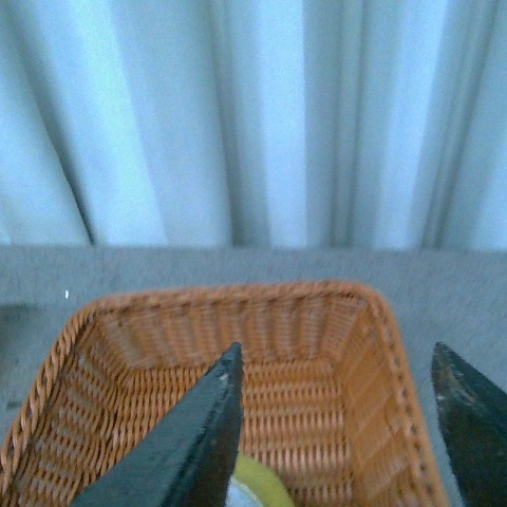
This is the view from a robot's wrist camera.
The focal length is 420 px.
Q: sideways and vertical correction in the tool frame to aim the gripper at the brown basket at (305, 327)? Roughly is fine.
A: left: 1 millimetre, down: 152 millimetres
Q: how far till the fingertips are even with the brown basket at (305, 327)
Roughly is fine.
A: 194 millimetres
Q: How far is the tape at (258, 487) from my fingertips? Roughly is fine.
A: 157 millimetres
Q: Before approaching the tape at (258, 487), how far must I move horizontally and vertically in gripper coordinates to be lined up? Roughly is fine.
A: left: 28 millimetres / down: 145 millimetres
